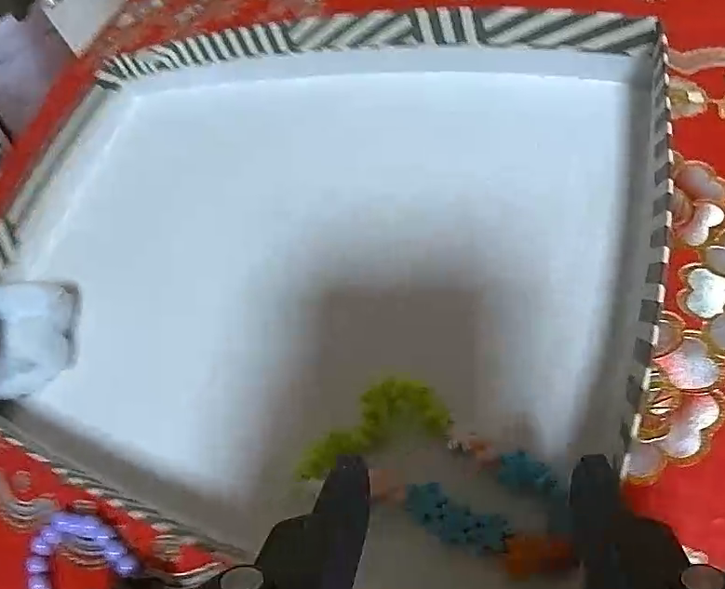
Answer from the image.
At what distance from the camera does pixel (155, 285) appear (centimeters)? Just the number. 25
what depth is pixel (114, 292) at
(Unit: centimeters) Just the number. 26
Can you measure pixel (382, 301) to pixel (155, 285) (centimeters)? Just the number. 11
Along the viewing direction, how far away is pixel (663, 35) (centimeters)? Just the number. 18
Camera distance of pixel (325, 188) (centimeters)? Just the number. 24
